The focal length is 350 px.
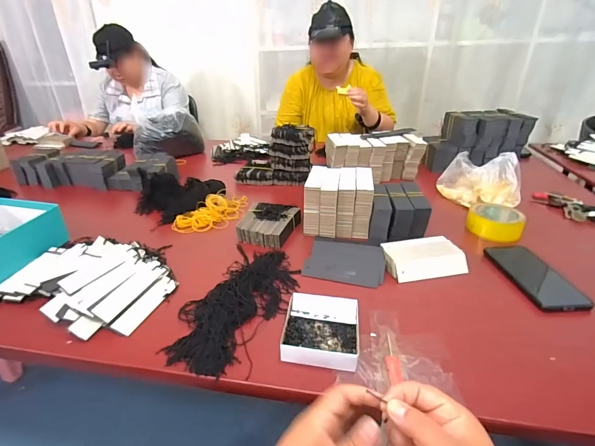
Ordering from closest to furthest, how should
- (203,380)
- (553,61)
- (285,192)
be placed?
(203,380) < (285,192) < (553,61)

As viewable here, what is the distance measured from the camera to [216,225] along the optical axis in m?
0.767

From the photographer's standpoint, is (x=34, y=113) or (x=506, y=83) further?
(x=34, y=113)

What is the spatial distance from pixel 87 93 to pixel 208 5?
86.4cm

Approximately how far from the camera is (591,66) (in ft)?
5.556

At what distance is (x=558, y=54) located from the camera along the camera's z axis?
1.677m

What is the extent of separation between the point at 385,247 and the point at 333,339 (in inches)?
8.95

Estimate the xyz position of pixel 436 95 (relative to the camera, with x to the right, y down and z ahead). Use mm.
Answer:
(691, -641, 1839)

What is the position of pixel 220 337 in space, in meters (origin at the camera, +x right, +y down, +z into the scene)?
(-0.104, 0.154, 0.465)

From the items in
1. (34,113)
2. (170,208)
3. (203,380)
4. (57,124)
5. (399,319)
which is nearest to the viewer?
(203,380)

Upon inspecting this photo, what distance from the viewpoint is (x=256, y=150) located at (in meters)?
1.190

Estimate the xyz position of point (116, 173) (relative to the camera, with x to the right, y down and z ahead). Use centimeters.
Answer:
(-51.6, -14.1, 95.2)

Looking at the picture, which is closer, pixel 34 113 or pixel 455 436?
pixel 455 436

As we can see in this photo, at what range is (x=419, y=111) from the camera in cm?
192.5

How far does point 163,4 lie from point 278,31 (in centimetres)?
60.2

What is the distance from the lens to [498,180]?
81.5 centimetres

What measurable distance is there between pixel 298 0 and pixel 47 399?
2034 mm

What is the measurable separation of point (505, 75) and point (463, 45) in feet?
0.799

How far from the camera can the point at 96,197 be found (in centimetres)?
95.5

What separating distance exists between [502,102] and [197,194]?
1626 millimetres

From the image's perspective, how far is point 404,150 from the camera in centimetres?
98.0

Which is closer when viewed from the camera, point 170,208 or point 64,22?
point 170,208

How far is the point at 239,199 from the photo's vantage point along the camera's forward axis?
886mm
